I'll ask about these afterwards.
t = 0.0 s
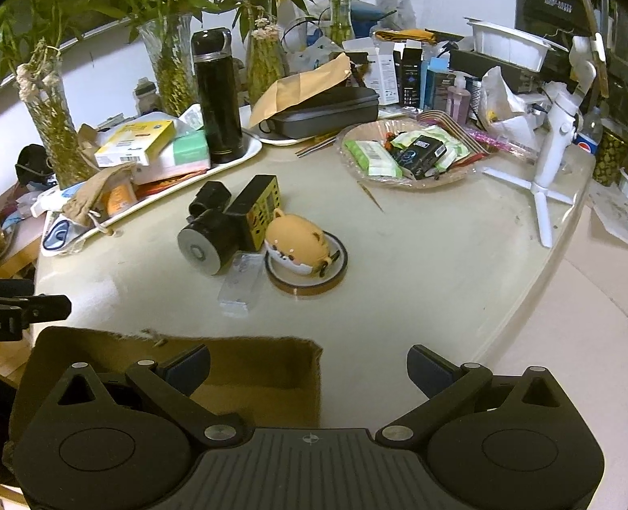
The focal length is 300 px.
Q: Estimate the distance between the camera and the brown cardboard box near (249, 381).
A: 207 mm
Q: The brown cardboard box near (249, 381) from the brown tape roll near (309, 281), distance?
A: 116 mm
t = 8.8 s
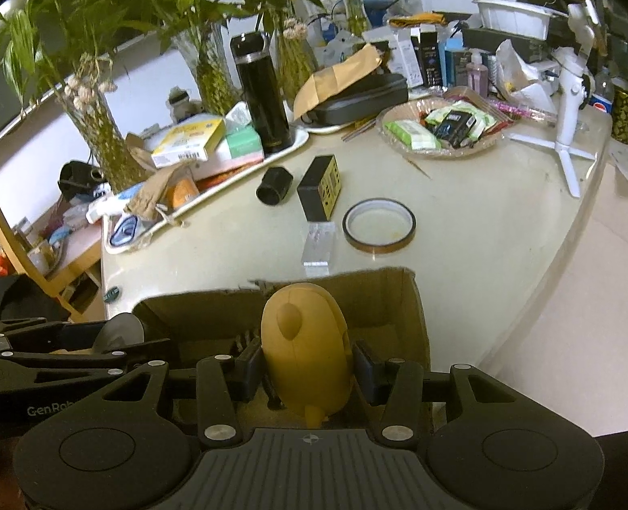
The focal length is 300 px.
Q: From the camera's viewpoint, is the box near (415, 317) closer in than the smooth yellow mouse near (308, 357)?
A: No
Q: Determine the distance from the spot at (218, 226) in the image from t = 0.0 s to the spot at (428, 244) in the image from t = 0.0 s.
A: 234 mm
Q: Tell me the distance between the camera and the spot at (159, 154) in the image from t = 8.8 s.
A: 454 mm
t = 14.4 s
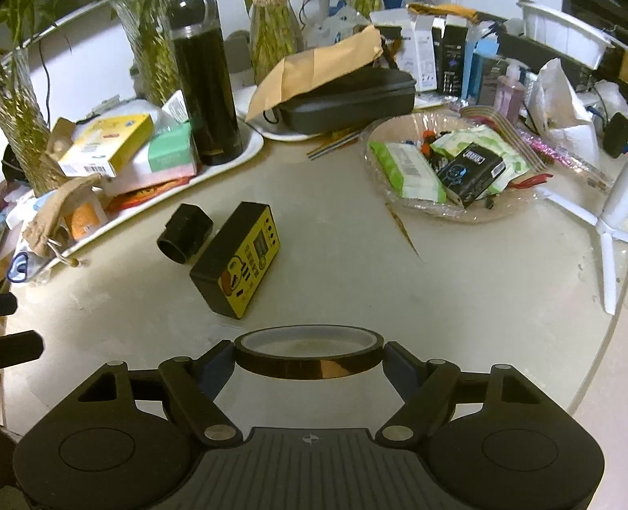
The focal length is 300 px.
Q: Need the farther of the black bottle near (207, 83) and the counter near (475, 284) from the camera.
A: The black bottle
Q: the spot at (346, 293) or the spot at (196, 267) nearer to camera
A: The spot at (196, 267)
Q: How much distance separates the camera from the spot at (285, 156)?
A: 400 mm
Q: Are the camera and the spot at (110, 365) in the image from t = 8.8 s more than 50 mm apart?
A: Yes
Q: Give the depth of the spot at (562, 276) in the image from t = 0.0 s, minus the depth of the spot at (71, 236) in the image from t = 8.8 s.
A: -420 mm
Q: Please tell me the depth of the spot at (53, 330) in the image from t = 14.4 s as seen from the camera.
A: 234 mm
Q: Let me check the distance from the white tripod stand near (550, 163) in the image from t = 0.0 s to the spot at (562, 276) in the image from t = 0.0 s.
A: 171 mm
